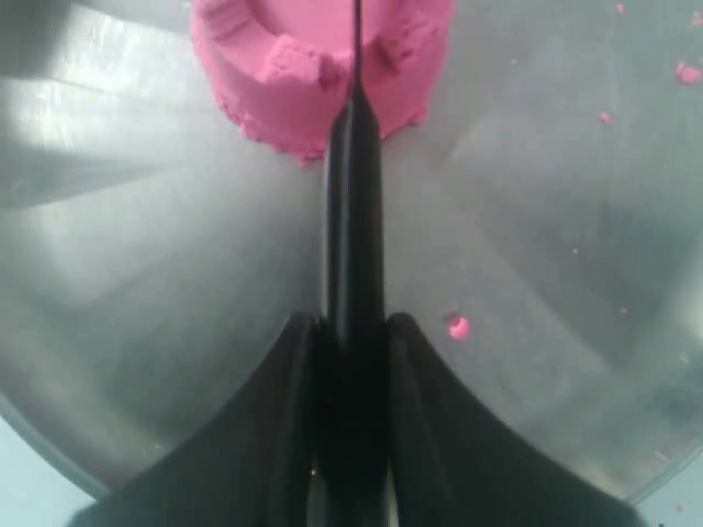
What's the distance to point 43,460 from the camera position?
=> 151 mm
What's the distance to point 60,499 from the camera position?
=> 150 mm
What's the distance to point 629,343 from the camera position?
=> 158 mm
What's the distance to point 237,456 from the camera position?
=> 73 mm
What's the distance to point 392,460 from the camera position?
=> 106 mm
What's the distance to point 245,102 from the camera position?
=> 136 mm
